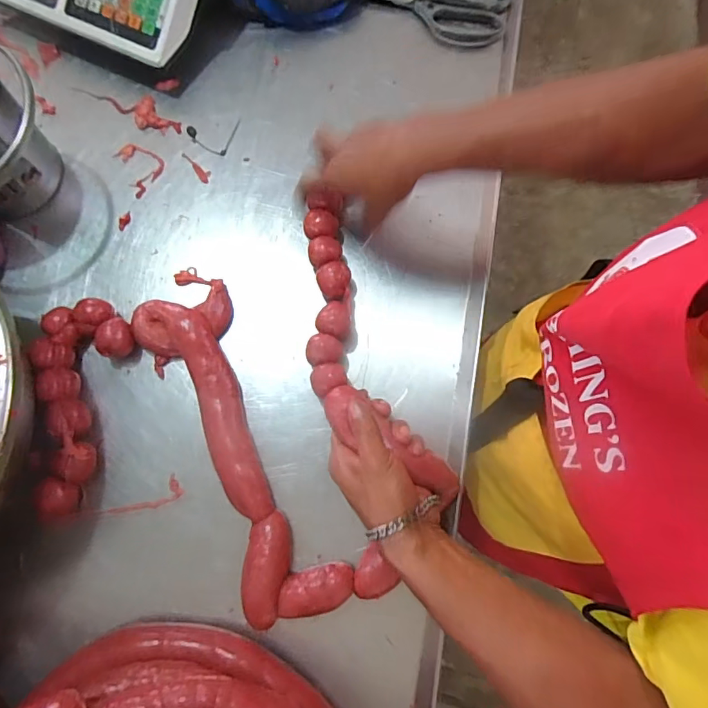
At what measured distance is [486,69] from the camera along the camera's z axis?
22.36 inches

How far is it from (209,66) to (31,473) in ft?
1.590

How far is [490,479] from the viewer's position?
48.6cm

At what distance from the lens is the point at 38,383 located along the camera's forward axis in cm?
44.6

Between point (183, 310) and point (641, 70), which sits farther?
point (183, 310)

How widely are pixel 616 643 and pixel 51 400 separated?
0.498 m

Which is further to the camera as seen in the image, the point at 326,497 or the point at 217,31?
the point at 217,31

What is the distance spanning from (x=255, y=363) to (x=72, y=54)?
44.6cm

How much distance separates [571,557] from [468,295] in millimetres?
256

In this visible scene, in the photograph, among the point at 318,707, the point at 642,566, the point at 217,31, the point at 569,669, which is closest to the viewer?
the point at 642,566

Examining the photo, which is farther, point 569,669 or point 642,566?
point 569,669

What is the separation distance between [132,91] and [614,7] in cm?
173.9

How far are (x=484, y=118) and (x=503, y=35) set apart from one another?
0.981ft

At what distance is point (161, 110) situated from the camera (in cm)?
54.7

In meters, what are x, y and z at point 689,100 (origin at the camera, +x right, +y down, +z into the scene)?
(0.224, -0.169, 0.318)

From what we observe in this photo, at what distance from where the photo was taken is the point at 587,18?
1.578 meters

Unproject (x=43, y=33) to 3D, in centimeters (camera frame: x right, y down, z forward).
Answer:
(-37.2, -38.5, 57.2)

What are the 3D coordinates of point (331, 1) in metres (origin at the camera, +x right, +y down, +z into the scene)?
(-0.026, -0.414, 0.561)

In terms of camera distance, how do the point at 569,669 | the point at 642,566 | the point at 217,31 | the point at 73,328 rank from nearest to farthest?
the point at 642,566
the point at 569,669
the point at 73,328
the point at 217,31

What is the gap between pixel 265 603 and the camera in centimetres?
40.0

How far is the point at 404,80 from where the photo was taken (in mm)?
560

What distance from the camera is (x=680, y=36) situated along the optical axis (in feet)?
5.384

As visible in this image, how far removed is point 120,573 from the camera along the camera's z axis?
437 millimetres
